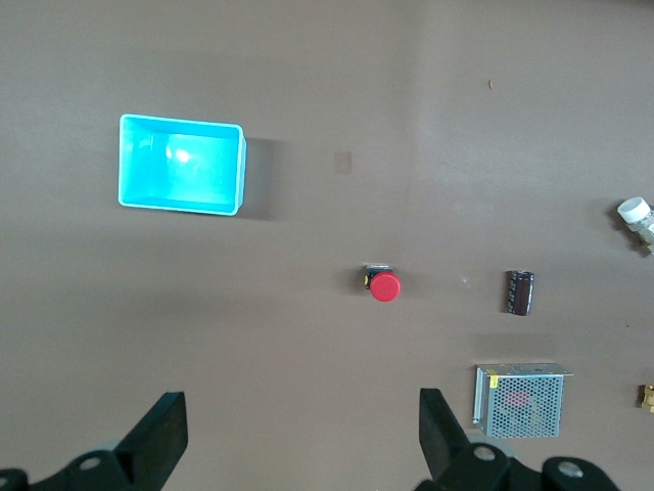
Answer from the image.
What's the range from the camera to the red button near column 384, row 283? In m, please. 0.503 metres.
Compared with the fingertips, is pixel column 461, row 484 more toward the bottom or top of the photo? Bottom.
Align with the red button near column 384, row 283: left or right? Right.
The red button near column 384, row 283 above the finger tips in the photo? Yes.
